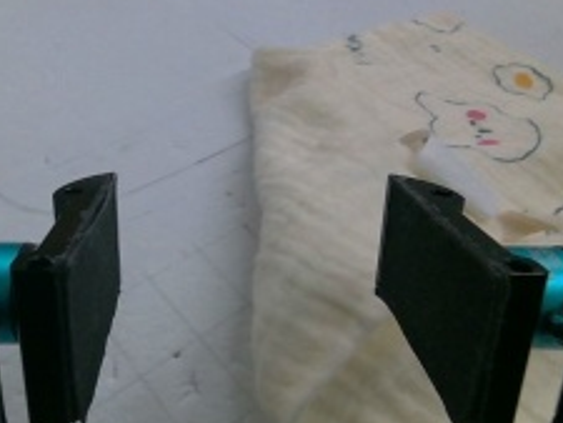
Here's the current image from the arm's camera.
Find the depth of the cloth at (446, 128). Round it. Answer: roughly 25 cm
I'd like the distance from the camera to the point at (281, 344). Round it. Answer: roughly 15 cm
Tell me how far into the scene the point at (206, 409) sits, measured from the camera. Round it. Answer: roughly 14 cm
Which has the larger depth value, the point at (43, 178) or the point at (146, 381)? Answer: the point at (43, 178)
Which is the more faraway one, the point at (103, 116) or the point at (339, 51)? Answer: the point at (339, 51)
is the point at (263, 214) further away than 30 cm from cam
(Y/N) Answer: N
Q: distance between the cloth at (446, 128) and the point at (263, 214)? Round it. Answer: roughly 11 cm
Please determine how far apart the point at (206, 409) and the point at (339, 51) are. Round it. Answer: roughly 20 cm
